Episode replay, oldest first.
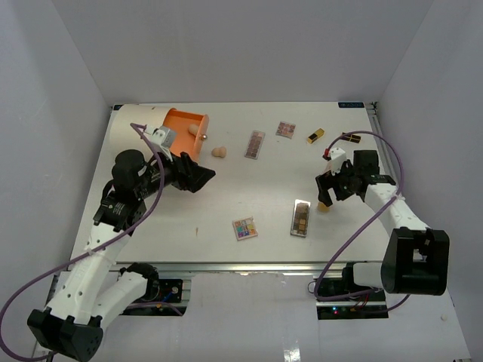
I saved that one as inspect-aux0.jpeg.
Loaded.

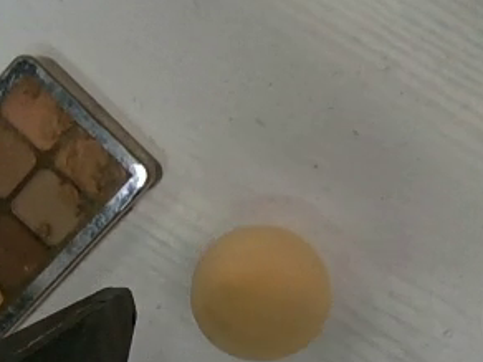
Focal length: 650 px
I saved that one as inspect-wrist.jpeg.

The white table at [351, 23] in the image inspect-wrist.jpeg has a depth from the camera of 19.2 cm.
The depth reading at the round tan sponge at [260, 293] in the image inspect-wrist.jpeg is 17.4 cm.
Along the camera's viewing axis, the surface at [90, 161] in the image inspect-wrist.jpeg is 20.5 cm out.
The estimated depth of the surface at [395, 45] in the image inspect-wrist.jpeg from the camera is 19.0 cm.
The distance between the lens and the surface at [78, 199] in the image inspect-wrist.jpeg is 20.7 cm.
